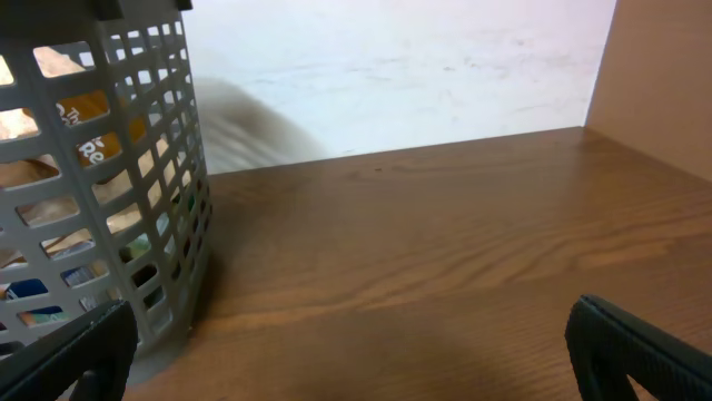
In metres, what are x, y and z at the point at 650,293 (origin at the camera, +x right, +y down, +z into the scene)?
(0.266, 0.085, 0.319)

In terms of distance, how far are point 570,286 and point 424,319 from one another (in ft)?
0.471

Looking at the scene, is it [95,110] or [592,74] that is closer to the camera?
[95,110]

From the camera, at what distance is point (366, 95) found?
0.601 meters

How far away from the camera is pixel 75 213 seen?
19.5 centimetres

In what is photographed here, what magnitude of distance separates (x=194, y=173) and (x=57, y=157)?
0.567 feet

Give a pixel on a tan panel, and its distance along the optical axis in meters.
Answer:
[656,77], 0.542 meters

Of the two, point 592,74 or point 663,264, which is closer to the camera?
point 663,264

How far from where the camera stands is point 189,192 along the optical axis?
1.070 ft

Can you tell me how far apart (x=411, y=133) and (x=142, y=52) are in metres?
0.476

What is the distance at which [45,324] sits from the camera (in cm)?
21.6

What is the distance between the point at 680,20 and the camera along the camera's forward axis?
0.506m

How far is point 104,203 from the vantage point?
0.200 meters

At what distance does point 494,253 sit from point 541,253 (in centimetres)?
4.8

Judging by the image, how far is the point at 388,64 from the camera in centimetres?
58.5

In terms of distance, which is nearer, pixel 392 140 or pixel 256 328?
pixel 256 328

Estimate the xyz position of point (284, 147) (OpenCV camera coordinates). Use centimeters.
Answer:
(-11.7, -8.8, 61.8)

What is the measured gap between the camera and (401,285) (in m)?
0.351
